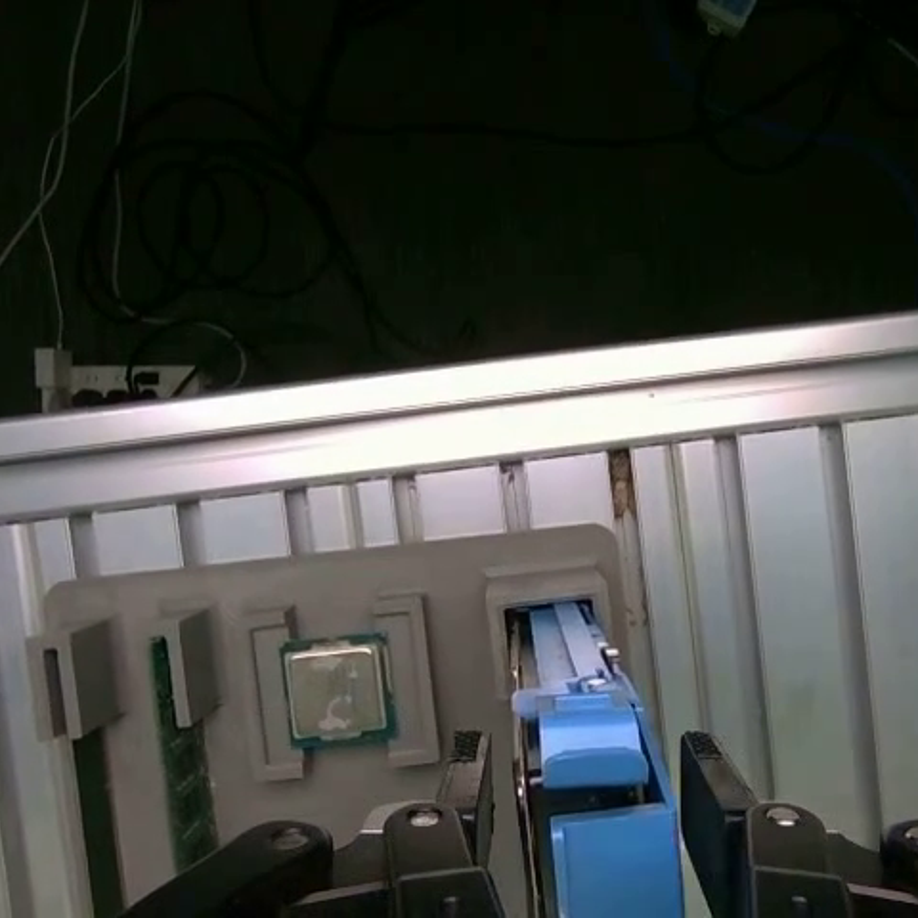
Which side edge of the image does the memory stick at x=173, y=764 fail to be nearer to than the disk at x=563, y=660, left or right?
1: left
2: right
Answer:
2
If I want a cropped picture showing the memory stick at x=173, y=764 without the disk at x=563, y=660, should I cut from the right or left side?
1: right
2: left
Answer:
1
